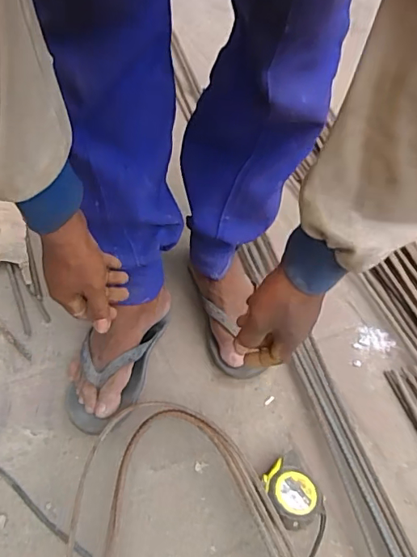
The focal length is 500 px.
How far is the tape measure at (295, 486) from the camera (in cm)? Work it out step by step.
Edges: (275, 460), (310, 524)
Real size: about 9.2 cm
Size in pixels = sqrt((310 - 275)^2 + (524 - 460)^2) = 73 px
Distance from the camera = focal length * real size / size in pixels = 500 * 9.2 / 73 = 63.0 cm
